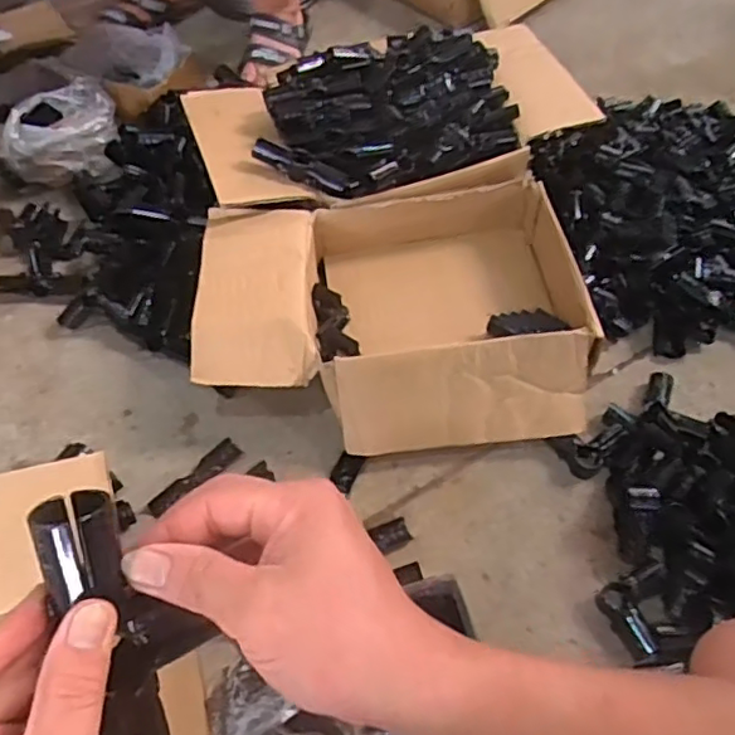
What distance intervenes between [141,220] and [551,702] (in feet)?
3.08

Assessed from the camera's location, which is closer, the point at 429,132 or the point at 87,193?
the point at 429,132

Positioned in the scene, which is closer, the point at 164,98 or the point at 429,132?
the point at 429,132

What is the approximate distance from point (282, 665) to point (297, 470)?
2.051ft

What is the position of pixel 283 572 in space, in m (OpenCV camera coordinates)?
(-0.033, 0.081, 0.277)

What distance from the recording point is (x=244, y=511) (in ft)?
1.01

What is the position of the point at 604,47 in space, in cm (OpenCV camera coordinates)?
(51.8, -70.0, 153.5)

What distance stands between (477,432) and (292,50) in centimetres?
92.5

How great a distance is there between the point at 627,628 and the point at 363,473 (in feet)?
1.13

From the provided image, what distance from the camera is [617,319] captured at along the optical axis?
0.97m

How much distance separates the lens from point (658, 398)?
899 millimetres

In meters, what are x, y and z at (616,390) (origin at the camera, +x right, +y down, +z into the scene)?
(0.334, 0.031, 0.945)

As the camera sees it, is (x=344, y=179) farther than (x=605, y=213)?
No

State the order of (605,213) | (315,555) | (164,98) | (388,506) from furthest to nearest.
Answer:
1. (164,98)
2. (605,213)
3. (388,506)
4. (315,555)

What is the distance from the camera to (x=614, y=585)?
0.77 m

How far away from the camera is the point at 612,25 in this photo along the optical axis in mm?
1592

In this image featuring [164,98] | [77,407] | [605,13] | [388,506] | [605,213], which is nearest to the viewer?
[388,506]

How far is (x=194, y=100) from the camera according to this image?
107.4 centimetres

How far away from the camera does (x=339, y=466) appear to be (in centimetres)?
88.5

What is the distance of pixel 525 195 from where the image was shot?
1.01 meters

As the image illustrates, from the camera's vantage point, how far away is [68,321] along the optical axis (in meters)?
1.01

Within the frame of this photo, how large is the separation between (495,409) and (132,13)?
3.872 feet

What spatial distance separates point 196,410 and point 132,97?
2.081 ft
